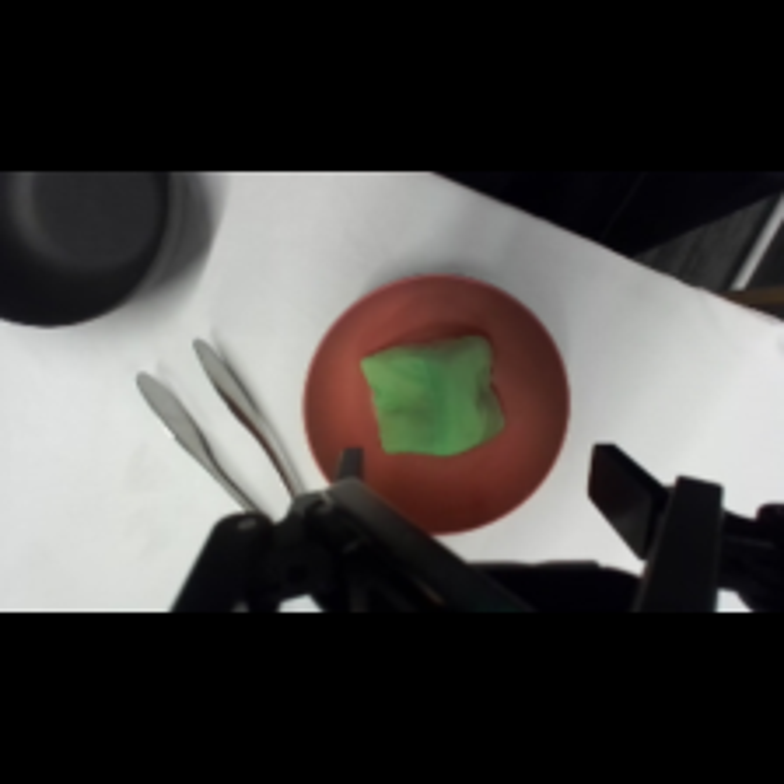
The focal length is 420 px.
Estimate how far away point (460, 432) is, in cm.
29.9
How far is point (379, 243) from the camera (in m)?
0.312
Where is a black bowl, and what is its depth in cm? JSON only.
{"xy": [89, 246], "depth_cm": 31.2}
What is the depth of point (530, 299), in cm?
32.0
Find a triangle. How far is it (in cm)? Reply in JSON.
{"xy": [432, 400], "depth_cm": 29.6}
